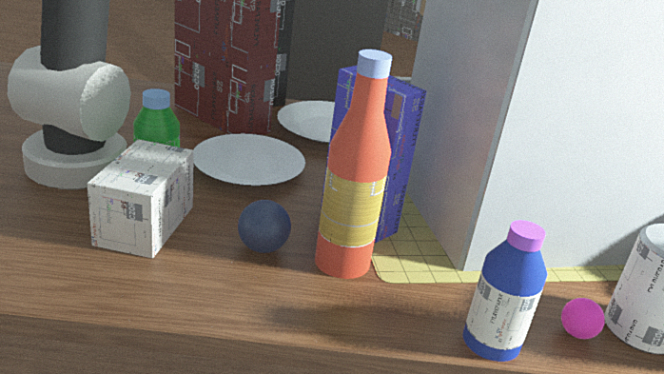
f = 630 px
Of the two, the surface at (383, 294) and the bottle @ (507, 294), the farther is the surface at (383, 294).
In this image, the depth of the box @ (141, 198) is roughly 0.612 m.
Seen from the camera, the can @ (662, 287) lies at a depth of 0.573 m.
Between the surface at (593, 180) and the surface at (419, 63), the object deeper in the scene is the surface at (419, 63).
